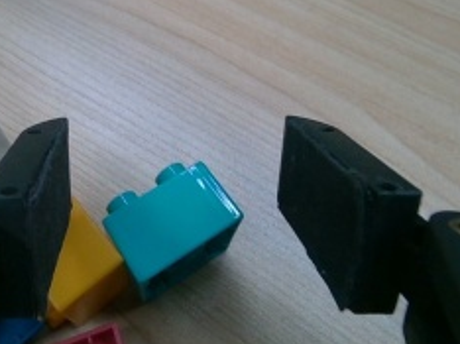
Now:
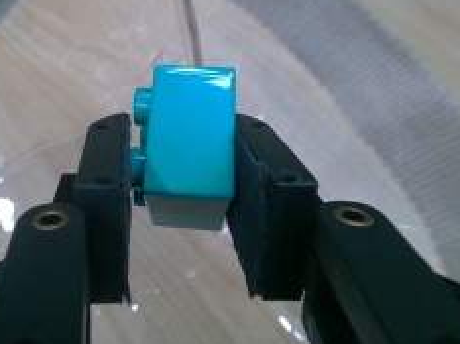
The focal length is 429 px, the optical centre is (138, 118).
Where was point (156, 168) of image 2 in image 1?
moved
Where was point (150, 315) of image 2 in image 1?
out of view
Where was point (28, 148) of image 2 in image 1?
out of view
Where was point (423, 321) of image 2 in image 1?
on the gripper
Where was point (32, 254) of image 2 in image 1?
on the gripper
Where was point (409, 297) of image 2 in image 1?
on the gripper
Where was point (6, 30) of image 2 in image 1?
out of view
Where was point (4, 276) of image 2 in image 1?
on the gripper
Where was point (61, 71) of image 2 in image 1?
out of view
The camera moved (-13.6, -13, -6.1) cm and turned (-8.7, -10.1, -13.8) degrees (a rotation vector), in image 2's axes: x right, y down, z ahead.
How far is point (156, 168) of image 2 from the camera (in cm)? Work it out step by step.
Same point in image 1: it moved, so can't triangulate
Depth by eye ≈ 9.4 cm
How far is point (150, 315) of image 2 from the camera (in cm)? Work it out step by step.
Same point in image 1: out of view, so can't triangulate
Depth by eye ≈ 23.3 cm
